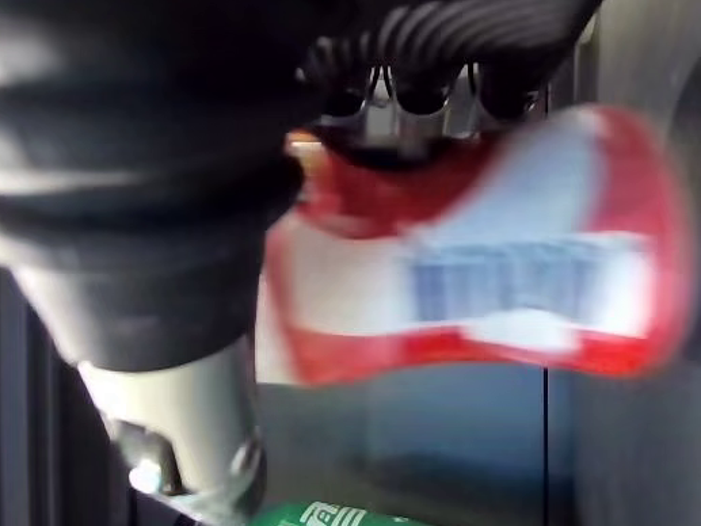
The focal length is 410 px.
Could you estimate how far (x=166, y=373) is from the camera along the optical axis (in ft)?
0.219

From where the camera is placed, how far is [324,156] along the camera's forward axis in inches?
3.88

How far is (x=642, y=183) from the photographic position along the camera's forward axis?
0.084 meters

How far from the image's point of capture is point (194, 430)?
74 mm

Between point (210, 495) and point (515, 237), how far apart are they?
8.2 centimetres

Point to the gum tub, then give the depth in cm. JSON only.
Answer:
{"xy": [488, 265], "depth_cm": 8.7}

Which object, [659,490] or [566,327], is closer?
[566,327]

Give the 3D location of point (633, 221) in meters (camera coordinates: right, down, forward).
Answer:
(0.057, -0.008, 0.083)

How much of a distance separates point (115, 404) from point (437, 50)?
0.084 m

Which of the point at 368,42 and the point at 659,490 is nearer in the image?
the point at 368,42

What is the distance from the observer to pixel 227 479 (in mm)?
82

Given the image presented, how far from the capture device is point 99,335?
0.199 feet

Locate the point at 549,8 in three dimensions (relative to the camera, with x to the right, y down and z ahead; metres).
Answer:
(0.031, -0.039, 0.064)

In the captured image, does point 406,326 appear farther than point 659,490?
No

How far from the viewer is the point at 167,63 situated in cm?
4.3

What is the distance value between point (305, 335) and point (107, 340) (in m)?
0.042

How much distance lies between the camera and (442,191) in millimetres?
91
